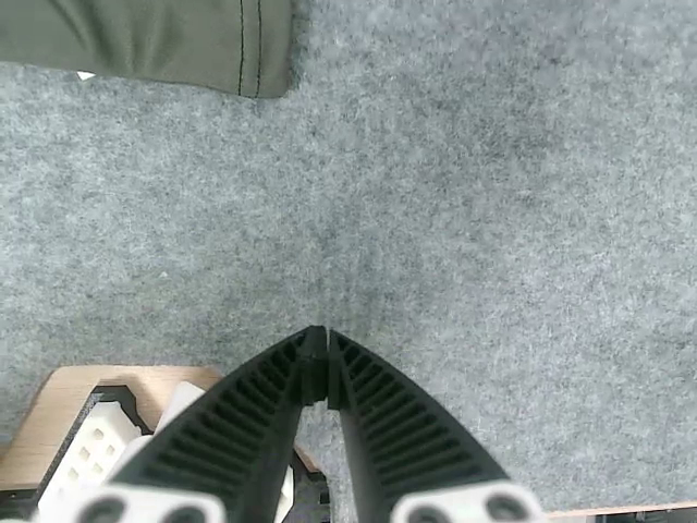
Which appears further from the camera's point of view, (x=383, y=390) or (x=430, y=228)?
(x=430, y=228)

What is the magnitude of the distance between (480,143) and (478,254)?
0.05 meters

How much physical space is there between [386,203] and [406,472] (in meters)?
0.15

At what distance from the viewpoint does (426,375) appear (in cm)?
24.3

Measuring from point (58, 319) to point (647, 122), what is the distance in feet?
0.92

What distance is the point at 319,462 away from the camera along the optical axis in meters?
0.24

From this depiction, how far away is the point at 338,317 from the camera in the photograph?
9.05 inches

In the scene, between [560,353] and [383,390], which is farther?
[560,353]

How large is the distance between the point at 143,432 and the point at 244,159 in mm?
130

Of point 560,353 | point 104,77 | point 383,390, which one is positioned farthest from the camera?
point 560,353

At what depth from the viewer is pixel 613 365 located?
0.26 metres

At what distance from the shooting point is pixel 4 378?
215mm

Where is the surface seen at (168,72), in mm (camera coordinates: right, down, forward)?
(-76, -75, 196)

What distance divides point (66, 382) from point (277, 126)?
147mm

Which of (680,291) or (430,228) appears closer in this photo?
(430,228)

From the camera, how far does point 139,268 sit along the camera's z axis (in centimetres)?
21.0

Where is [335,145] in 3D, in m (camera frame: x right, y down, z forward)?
(-0.010, -0.050, 0.212)

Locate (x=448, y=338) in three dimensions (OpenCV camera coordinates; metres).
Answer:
(0.044, 0.037, 0.241)

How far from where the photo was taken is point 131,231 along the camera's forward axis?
207 millimetres

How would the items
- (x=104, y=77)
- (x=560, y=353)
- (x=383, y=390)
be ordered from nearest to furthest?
(x=383, y=390) < (x=104, y=77) < (x=560, y=353)

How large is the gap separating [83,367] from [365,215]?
0.14 meters

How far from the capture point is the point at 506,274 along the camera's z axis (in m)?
0.24

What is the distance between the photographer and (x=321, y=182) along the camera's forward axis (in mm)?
215
